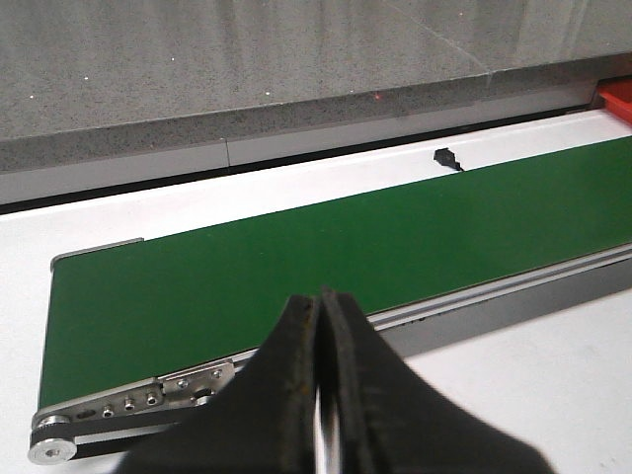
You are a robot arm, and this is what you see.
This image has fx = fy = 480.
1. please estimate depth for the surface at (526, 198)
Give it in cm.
49.1
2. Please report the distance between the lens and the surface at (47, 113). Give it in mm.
591
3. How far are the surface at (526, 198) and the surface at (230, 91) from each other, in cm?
38.5
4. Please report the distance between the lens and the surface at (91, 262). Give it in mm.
430
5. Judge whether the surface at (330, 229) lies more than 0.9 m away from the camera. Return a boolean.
false
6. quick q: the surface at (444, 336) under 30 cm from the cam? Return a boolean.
false
